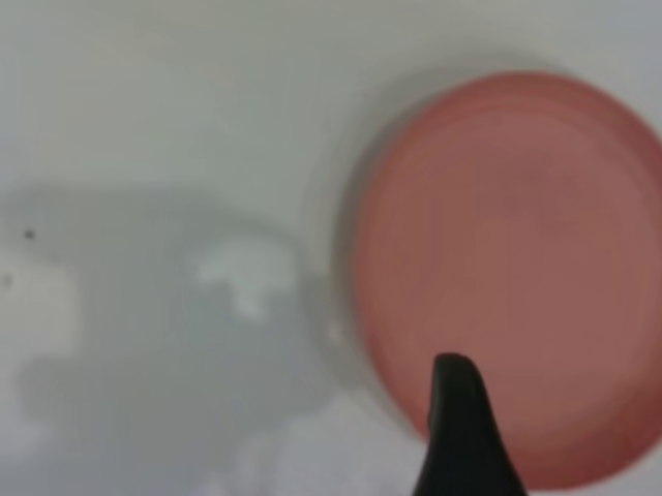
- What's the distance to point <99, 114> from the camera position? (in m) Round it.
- 0.28 m.
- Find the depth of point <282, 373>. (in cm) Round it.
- 29 cm.
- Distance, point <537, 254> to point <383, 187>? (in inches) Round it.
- 4 in.
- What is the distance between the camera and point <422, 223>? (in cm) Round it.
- 32 cm.
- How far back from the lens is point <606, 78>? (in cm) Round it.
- 36 cm.
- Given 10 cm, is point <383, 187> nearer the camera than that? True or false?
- False.
